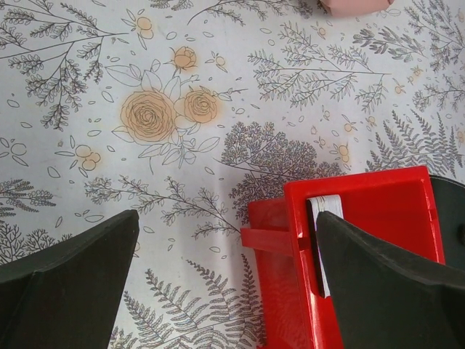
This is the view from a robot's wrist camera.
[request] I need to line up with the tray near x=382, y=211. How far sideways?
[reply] 0.114m to the right
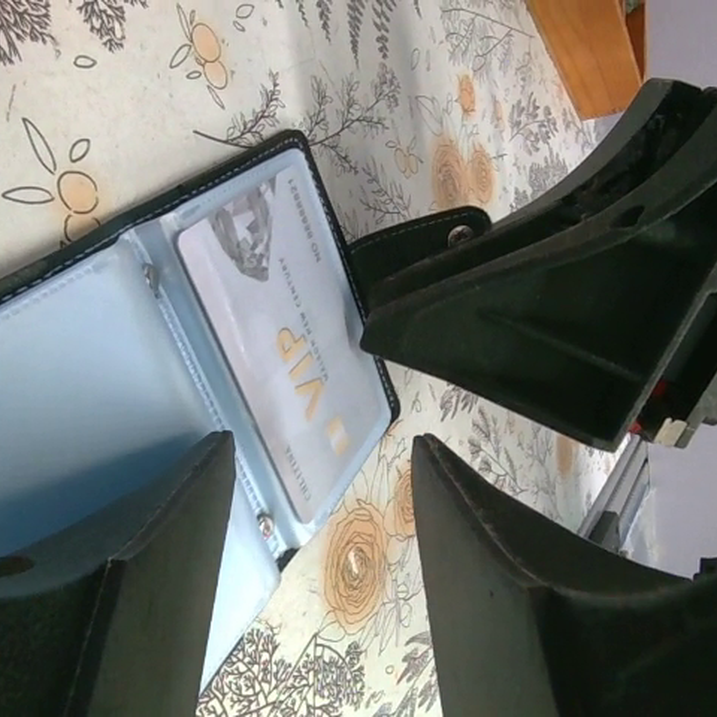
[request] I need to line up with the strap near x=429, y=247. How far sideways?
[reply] 0.034m to the right
